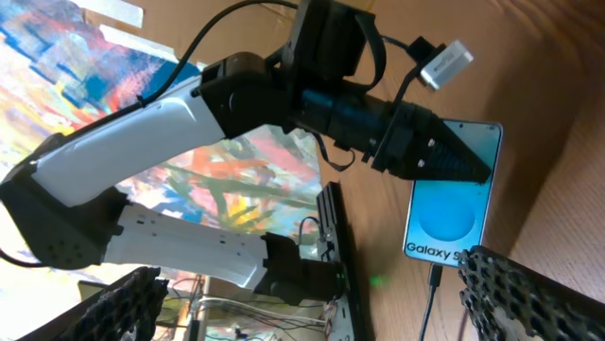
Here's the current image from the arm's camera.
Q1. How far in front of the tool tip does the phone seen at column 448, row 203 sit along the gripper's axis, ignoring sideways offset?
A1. ~7.2 in

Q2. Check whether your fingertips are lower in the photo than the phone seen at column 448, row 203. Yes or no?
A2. yes

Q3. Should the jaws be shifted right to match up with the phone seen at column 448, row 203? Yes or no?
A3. yes

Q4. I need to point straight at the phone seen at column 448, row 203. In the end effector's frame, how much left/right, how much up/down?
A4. 5.6 in to the right; 3.2 in down

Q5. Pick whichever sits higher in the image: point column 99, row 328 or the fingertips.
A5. the fingertips

